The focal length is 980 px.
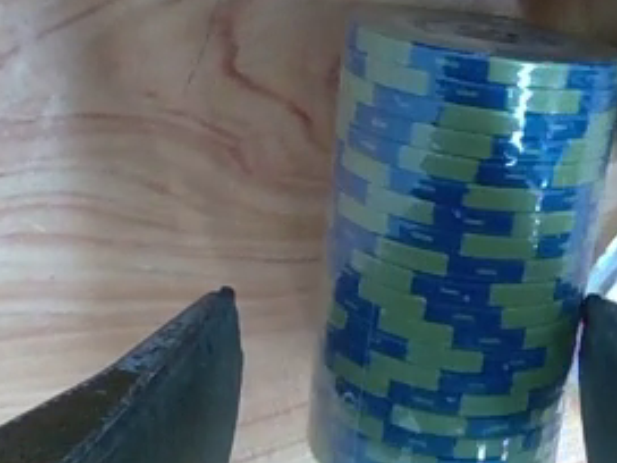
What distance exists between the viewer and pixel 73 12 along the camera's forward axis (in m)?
0.151

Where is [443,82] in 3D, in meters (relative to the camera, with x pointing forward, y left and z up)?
(0.124, -0.017, 0.019)

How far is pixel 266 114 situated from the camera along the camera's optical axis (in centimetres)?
15.8

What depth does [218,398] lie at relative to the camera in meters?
0.135

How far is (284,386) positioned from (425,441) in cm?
4.3

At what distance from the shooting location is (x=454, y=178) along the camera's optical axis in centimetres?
12.6

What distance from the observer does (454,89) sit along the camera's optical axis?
0.404ft

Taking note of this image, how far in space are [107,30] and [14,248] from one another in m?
0.038

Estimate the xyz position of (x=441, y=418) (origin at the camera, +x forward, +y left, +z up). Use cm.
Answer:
(13.6, -1.9, -2.6)

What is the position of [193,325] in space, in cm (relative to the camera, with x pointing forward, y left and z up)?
(12.8, 1.4, -1.2)

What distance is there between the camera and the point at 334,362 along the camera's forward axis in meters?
0.143

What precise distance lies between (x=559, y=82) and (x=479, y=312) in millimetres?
32

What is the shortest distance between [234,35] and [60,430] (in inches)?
3.01

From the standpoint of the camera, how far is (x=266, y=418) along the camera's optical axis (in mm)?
176

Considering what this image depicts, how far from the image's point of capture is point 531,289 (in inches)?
5.17

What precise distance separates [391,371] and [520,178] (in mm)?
33

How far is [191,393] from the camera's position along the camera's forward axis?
0.388 ft
